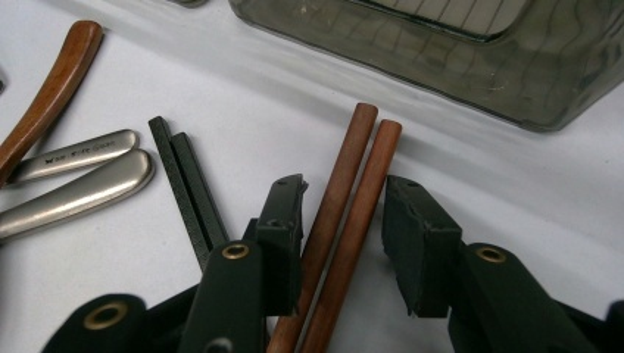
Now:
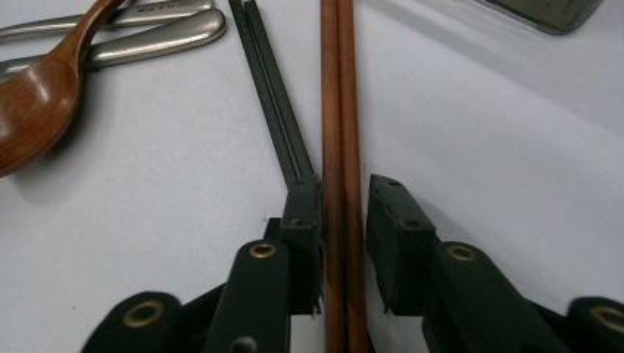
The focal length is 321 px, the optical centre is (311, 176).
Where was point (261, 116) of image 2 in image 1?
hidden
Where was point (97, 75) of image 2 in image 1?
[3, 253]
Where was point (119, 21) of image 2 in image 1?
[24, 177]
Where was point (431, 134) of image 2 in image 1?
hidden
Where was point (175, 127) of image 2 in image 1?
hidden
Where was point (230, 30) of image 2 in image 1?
[159, 172]
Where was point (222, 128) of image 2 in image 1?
hidden
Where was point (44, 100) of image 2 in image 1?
out of view
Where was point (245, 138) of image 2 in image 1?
hidden
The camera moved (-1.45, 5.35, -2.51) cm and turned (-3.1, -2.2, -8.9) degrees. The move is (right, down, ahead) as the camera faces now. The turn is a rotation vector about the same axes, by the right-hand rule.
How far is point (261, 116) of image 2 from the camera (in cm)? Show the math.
Same point in image 1: hidden, so can't triangulate
Estimated depth ≈ 13.7 cm
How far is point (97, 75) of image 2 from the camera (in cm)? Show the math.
Same point in image 1: (3, 253)
Lens distortion: small
Without the rotation = (3, 253) rotated by (3.1, 2.2, 8.9) degrees = (21, 187)
Shift in y = 187 - 75 = 112 px
Pixels from centre = 187 - 176 = 11 px
Depth = (focal length · move down - pixels from centre · move ahead) / shift = (321 · 5.35 - 11 · (-2.51)) / 112 = (1717.35 - (-27.61)) / 112 = 1744.96 / 112 = 15.6 cm
